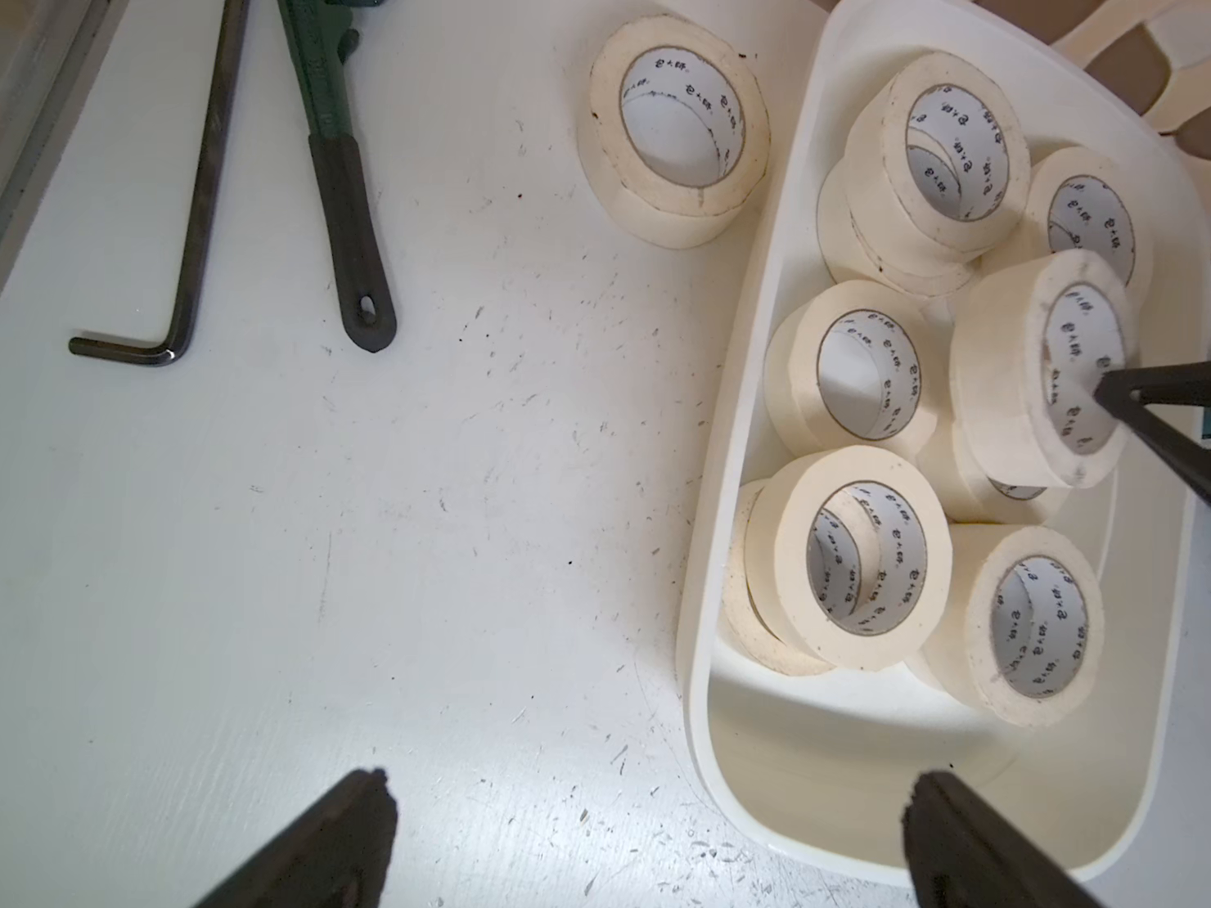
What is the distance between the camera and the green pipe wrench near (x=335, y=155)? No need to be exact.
Around 29 cm.
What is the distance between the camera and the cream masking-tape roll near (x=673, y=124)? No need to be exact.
Around 36 cm.
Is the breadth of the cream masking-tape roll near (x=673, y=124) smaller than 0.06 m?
No.
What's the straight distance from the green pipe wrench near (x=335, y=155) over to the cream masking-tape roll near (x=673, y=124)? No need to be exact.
Around 21 cm.
